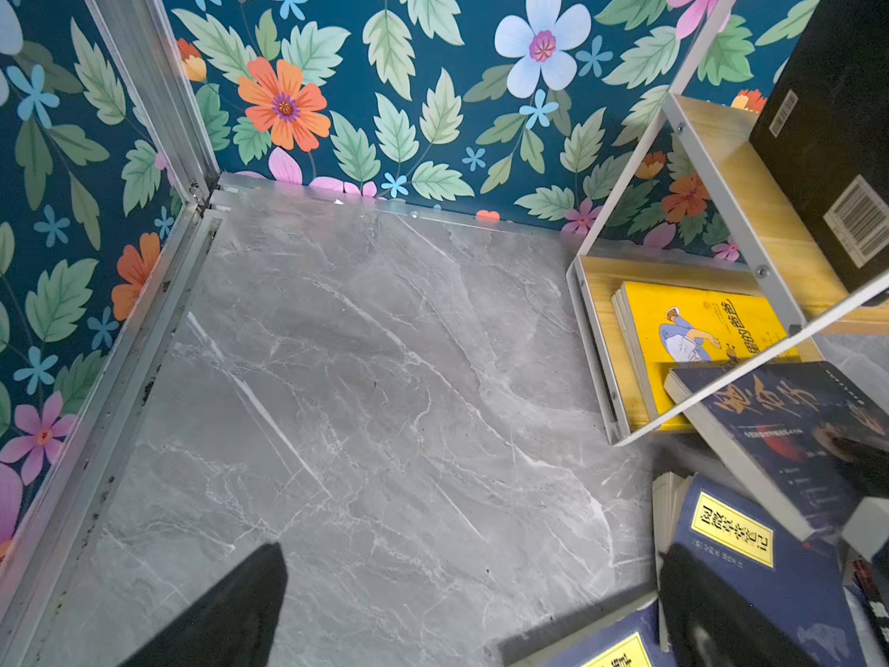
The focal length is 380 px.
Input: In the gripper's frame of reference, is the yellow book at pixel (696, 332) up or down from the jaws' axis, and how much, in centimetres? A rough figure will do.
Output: The gripper should go 8 cm down.
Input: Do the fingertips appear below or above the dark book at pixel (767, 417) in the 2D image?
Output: The fingertips appear below the dark book at pixel (767, 417) in the 2D image.
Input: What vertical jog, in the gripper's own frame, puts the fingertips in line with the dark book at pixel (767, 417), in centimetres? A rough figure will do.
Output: Shift 10 cm down.
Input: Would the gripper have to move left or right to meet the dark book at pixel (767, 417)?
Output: Looks like right.
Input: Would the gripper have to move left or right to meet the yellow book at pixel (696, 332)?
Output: Looks like right.
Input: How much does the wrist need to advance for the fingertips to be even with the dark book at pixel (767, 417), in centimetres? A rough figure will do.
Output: It's 20 cm.
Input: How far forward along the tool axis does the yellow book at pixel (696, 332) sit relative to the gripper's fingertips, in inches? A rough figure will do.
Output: That'd be 12 in.
